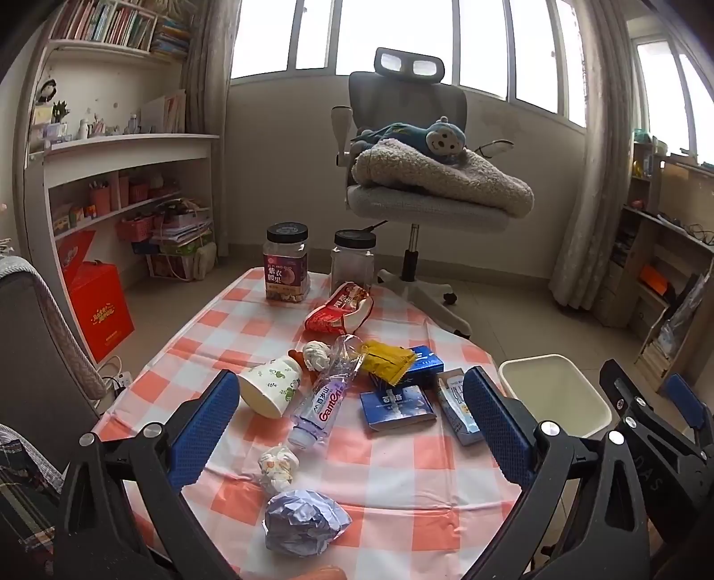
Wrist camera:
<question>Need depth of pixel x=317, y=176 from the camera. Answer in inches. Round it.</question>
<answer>around 53 inches</answer>
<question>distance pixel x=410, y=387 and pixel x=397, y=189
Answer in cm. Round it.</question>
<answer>around 50 centimetres</answer>
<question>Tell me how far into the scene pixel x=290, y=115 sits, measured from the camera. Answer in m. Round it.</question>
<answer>around 1.19 metres</answer>
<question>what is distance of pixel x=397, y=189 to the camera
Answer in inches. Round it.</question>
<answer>around 27 inches</answer>
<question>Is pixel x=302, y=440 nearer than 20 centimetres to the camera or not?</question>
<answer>no</answer>
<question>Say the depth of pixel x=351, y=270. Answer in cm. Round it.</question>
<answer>around 60 centimetres</answer>
